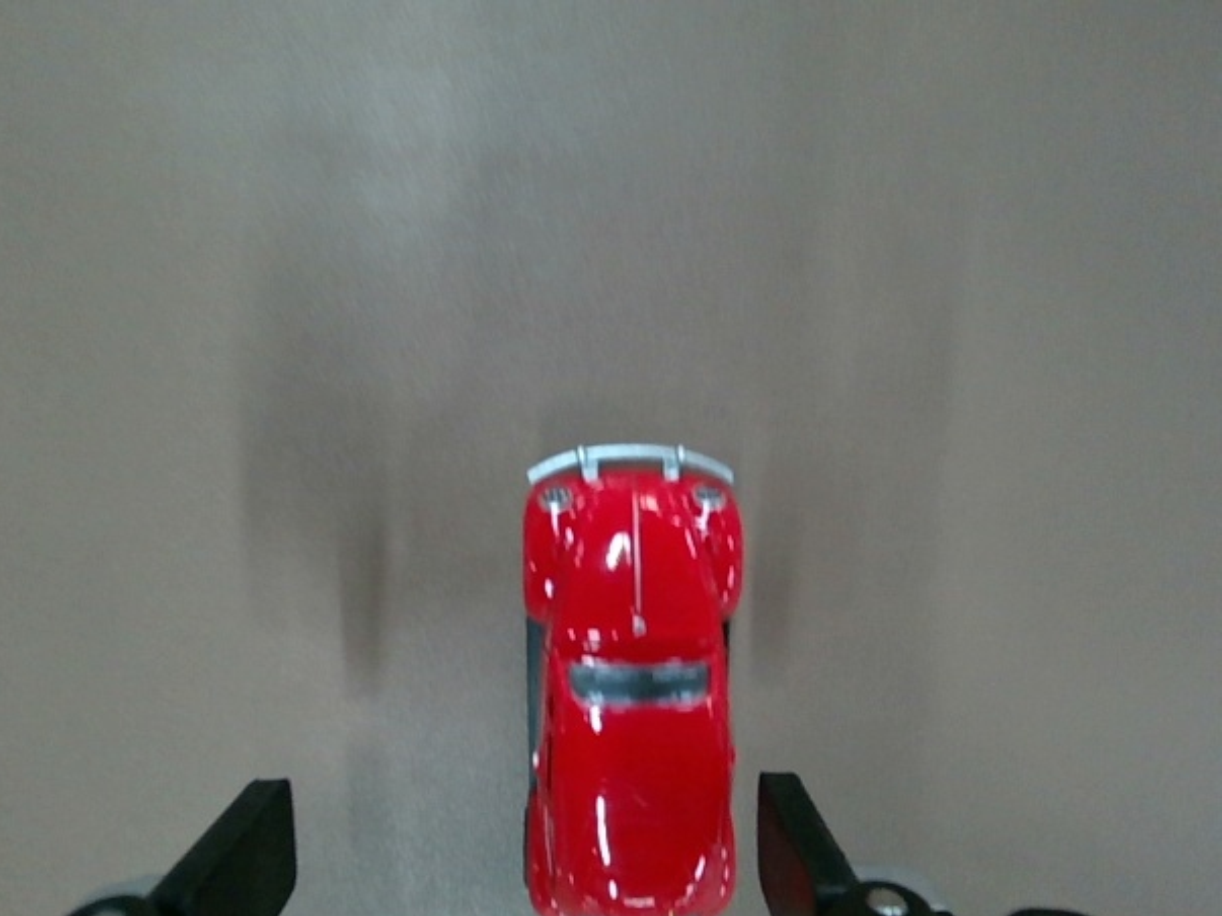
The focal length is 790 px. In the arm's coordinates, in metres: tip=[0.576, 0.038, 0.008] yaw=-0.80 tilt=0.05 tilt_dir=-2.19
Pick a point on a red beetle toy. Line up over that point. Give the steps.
Red beetle toy: pixel (633, 730)
Going straight down, the gripper lands at: (530, 792)
Gap right in the image ~ 0.021 m
Gap up in the image ~ 0.020 m
Image right, in the arm's axes = (cos(yaw), sin(yaw)) = (cos(-0.80), sin(-0.80)) = (0.697, -0.717)
Image up, in the arm's axes = (-sin(yaw), cos(yaw)) = (0.717, 0.697)
Move = gap right * image right + gap up * image up = 0.021 * (0.697, -0.717) + 0.020 * (0.717, 0.697) = (0.029, -0.001) m
Target = tip + move = (0.576, 0.038) + (0.029, -0.001) = (0.605, 0.037) m
Length of the move = sqrt(0.029**2 + (-0.001)**2) = 0.029 m
Lined up before the move (within 0.02 m)? 0.029 >= 0.02, so no
